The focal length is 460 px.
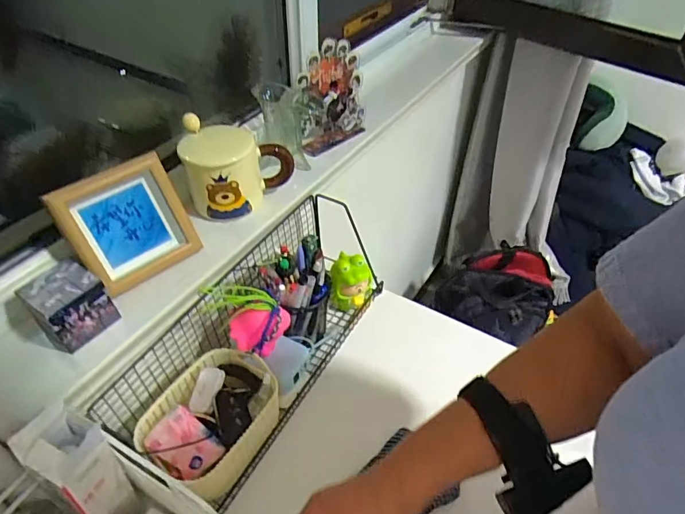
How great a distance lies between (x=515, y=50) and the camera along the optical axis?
3.321 feet

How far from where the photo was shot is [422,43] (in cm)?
100.1

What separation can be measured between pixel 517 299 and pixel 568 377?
2.976ft

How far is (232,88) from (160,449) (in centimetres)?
68.1

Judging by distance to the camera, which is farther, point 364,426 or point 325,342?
point 325,342

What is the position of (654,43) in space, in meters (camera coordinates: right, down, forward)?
(0.563, -0.386, 0.829)

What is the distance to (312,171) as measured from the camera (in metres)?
0.678

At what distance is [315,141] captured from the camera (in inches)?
28.77

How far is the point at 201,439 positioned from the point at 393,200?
107.8cm

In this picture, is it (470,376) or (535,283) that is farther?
(535,283)

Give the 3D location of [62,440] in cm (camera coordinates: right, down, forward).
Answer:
(-24.2, 15.9, 39.7)

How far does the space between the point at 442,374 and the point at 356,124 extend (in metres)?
0.415

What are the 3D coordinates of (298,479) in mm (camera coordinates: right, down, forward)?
(-52, 259, 534)

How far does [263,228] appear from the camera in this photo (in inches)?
23.26

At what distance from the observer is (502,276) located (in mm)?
1217

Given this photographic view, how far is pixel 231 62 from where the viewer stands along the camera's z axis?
2.664 ft

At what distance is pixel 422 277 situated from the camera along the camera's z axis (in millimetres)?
1812

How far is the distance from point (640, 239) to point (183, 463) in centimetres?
47.4

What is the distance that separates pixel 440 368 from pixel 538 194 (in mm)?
784

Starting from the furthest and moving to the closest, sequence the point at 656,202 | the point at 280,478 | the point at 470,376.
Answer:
the point at 656,202 → the point at 470,376 → the point at 280,478

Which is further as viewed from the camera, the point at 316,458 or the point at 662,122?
the point at 662,122

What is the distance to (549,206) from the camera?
1.259 meters

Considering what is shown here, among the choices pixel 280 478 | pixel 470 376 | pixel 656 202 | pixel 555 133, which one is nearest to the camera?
pixel 280 478
